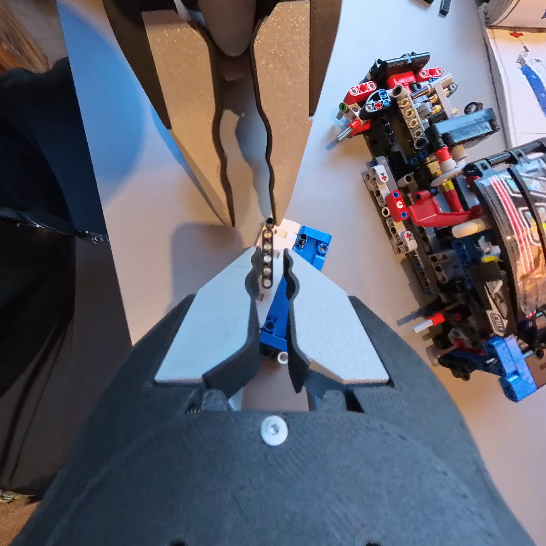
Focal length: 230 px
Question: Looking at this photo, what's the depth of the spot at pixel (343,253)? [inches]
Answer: 7.1 inches

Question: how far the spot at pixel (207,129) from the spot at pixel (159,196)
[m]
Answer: 0.069 meters

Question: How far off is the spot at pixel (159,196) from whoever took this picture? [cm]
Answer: 16.3 centimeters

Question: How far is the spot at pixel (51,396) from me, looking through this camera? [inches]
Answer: 8.1 inches

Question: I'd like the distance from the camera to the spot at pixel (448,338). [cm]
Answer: 17.8 centimeters

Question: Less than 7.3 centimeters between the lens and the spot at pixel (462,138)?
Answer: nope

